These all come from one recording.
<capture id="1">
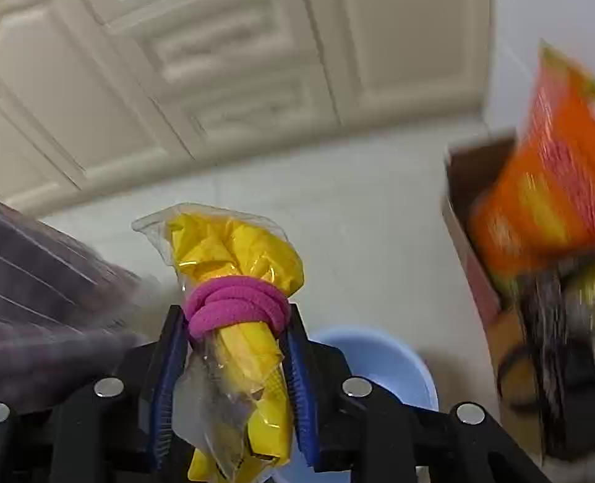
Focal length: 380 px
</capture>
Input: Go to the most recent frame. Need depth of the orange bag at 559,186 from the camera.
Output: 50.1 cm
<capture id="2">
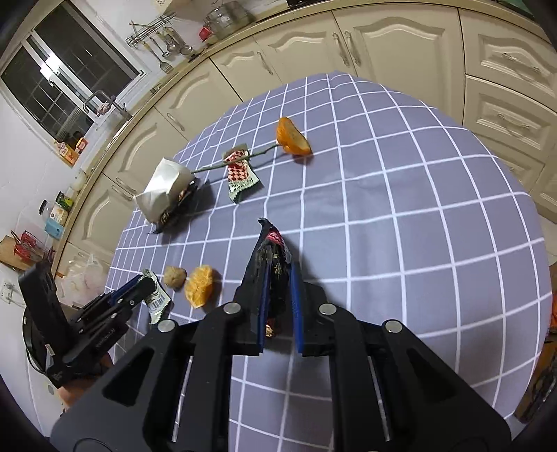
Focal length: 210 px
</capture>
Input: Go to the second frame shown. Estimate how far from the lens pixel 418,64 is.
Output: 43.4 cm
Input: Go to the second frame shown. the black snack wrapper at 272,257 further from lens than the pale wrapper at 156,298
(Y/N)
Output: N
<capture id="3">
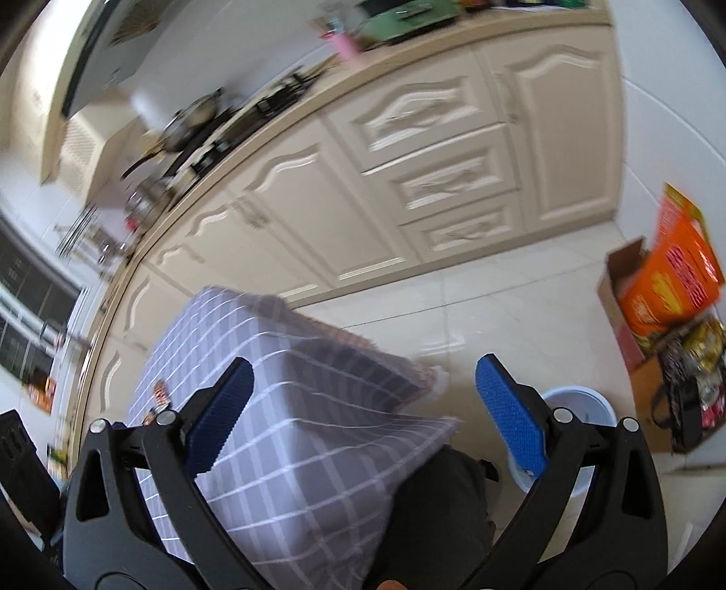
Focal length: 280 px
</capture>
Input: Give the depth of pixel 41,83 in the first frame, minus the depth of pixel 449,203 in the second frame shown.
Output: 58.1 cm
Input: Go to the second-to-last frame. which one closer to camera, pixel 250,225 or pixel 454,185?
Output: pixel 454,185
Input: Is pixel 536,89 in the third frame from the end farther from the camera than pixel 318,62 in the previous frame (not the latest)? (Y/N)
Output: N
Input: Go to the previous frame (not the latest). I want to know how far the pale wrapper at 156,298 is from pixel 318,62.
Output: 88.6 cm
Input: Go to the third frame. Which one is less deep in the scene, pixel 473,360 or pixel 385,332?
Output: pixel 473,360
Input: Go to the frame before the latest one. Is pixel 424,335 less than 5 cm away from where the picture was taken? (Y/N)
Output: N
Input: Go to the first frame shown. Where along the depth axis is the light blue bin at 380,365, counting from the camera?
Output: 56.9 cm
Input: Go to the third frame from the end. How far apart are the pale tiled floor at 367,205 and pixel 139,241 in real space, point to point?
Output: 62.3 cm
